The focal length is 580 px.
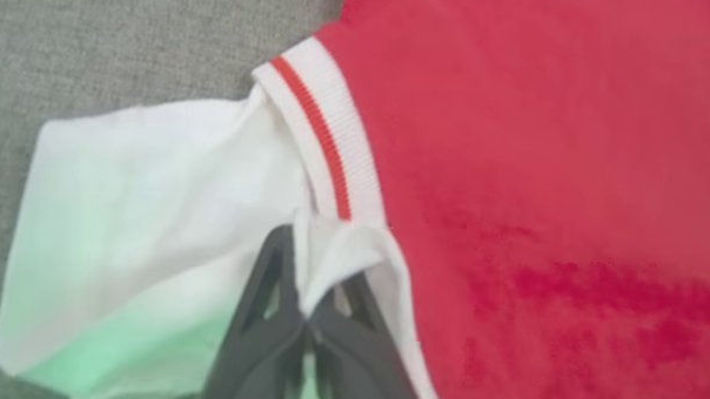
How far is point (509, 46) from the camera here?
0.17m

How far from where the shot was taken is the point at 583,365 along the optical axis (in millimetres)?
145

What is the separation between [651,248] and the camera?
16.1 centimetres

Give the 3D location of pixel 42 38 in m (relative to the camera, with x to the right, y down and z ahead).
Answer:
(-0.070, -0.037, 0.124)

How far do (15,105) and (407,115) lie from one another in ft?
0.30

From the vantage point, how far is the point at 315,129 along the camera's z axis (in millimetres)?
129

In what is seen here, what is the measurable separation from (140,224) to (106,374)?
3.0 centimetres

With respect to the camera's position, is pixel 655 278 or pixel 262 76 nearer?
pixel 262 76

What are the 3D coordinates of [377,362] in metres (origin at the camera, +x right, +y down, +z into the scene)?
(0.003, 0.020, 0.073)

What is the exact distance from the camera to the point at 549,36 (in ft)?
0.60

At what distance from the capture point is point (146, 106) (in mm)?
128

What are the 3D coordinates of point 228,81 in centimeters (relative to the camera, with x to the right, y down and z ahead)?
(-3.1, -2.9, 13.7)

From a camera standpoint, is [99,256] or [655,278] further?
[655,278]

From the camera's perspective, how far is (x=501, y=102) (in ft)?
0.53

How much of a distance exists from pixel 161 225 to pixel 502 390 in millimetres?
85

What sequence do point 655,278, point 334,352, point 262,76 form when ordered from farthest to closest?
point 655,278
point 262,76
point 334,352

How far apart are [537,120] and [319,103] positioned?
0.07m

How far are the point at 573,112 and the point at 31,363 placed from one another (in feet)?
0.51

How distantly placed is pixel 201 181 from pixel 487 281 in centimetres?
7.2

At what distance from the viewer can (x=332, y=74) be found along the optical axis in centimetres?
13.7

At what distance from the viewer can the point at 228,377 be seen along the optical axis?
0.07 meters

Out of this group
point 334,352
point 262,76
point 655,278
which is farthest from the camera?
point 655,278
